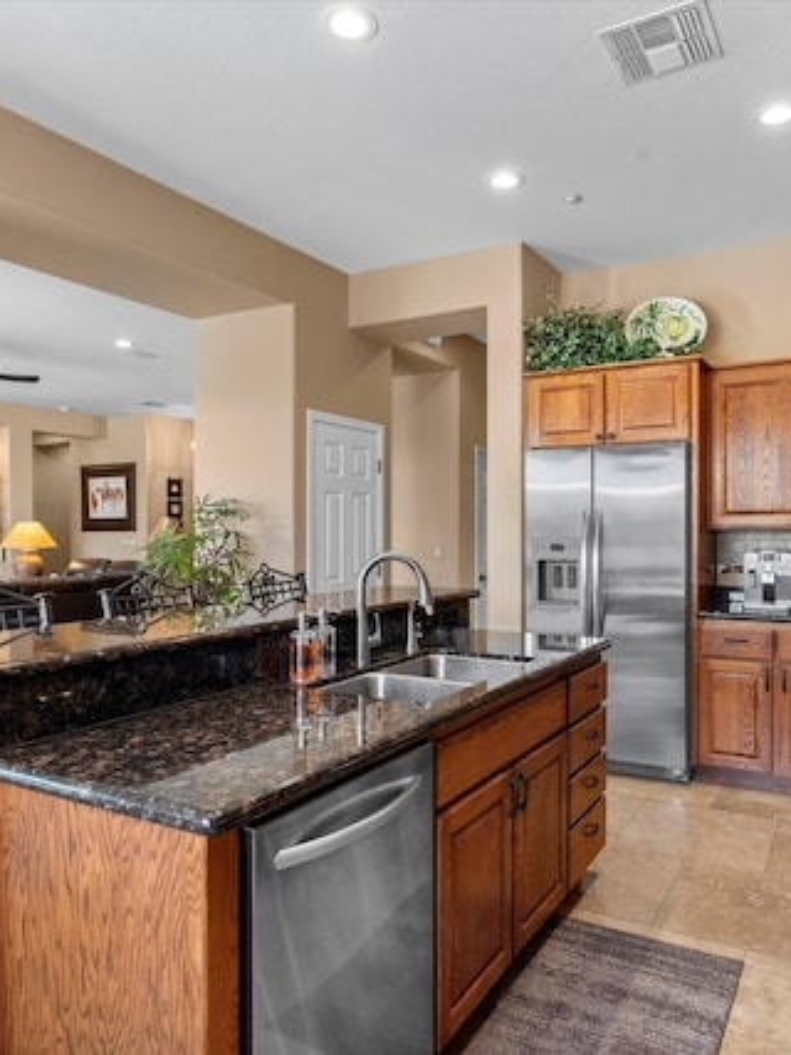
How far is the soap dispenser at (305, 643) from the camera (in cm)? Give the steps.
Opposite edges: (303, 610), (301, 686)
Real size ≈ 21.1 cm
Apparent size = sqrt((303 - 301)^2 + (686 - 610)^2) = 76 px
Focal length ≈ 750 px
Depth = focal length * real size / apparent size = 750 * 21.1 / 76 = 208.2 cm
